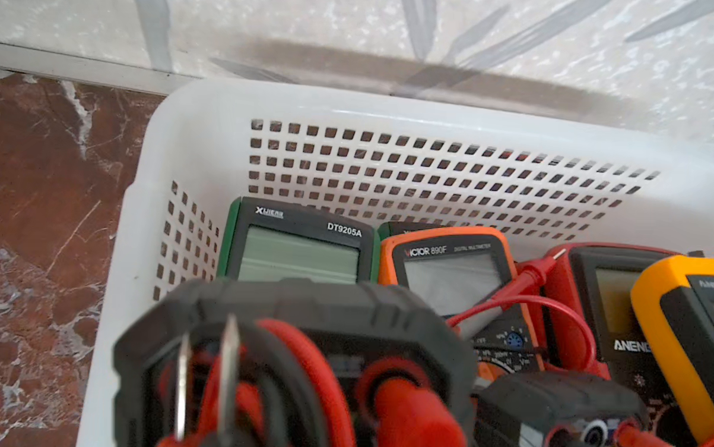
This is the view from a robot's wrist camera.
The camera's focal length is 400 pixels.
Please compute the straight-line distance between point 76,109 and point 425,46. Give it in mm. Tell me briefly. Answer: Going straight from point 76,109 to point 425,46 covers 269 millimeters.
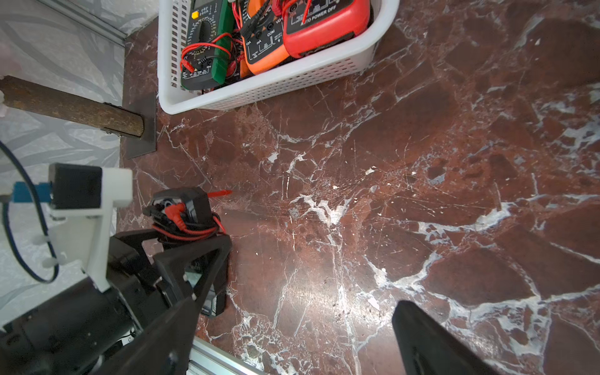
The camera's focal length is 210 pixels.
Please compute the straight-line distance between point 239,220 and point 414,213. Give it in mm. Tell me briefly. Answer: Going straight from point 239,220 to point 414,213 covers 281 millimeters.
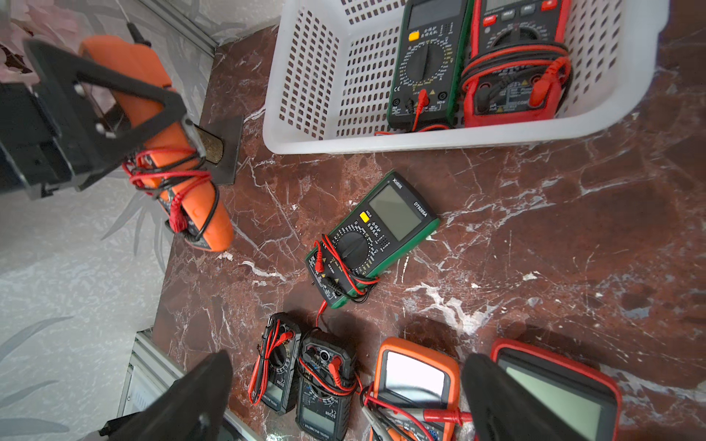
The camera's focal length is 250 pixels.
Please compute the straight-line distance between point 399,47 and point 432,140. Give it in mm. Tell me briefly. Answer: Going straight from point 399,47 to point 432,140 covers 183 millimeters.
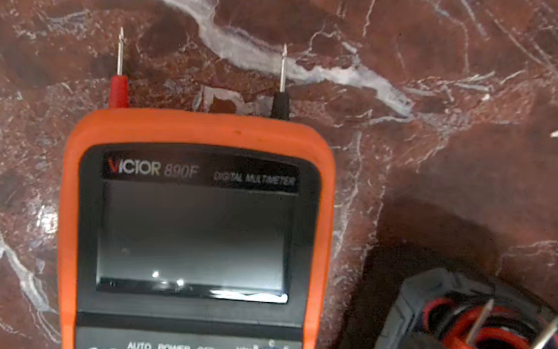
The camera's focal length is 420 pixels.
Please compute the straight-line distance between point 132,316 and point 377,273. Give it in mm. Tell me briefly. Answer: Going straight from point 132,316 to point 377,273 covers 91 millimeters.
